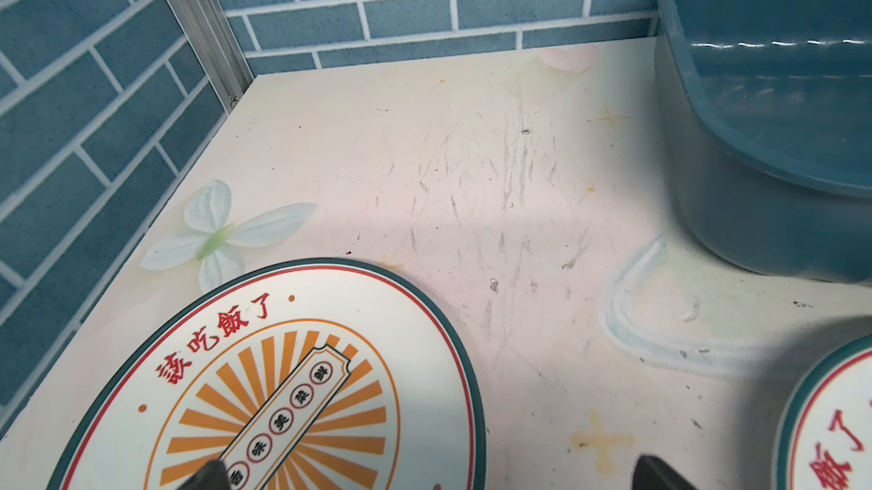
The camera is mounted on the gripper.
In the displayed image, does the plate at (308, 379) lie down or up relative to the dark teal rectangular plastic bin at (843, 47)?
Answer:
down
In the camera image, which side of the gripper is the plate at (308, 379) on: left or right?
Answer:
left
Is my hand over to the right of the dark teal rectangular plastic bin at (843, 47)? (Y/N)
Answer:
N
Would the fingertips stop short of being level with the plate at (308, 379) if the gripper moved 5 cm the way it points? (Y/N)
Answer:
Y
